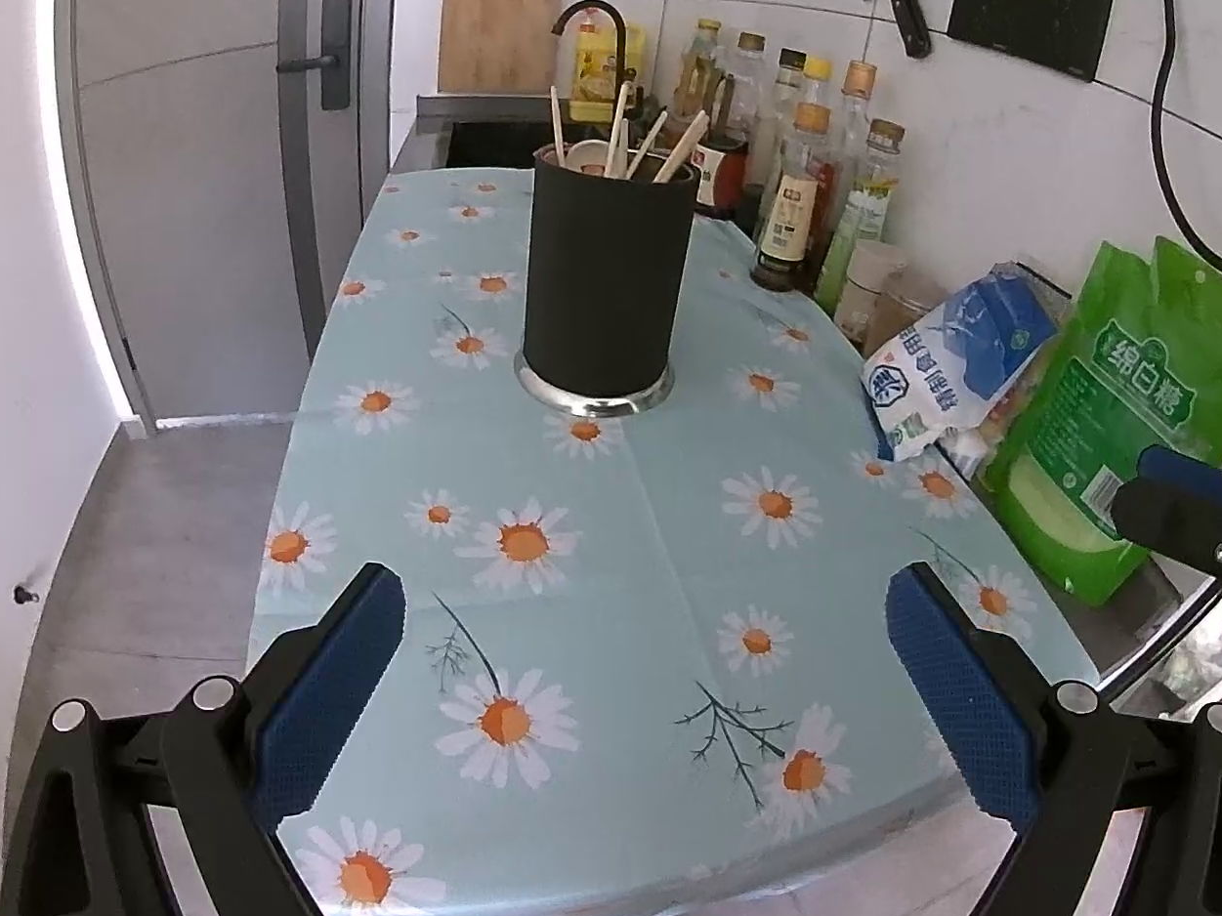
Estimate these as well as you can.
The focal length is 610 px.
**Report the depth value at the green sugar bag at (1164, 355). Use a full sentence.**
Relative to the camera, the green sugar bag at (1164, 355) sits at a depth of 26.8 cm.

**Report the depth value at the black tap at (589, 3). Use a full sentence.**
Relative to the camera, the black tap at (589, 3) sits at a depth of 95.4 cm.

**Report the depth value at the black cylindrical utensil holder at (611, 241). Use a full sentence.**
Relative to the camera, the black cylindrical utensil holder at (611, 241) sits at a depth of 34.8 cm.

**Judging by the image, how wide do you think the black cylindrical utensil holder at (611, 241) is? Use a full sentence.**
The physical width of the black cylindrical utensil holder at (611, 241) comes out to 9.9 cm.

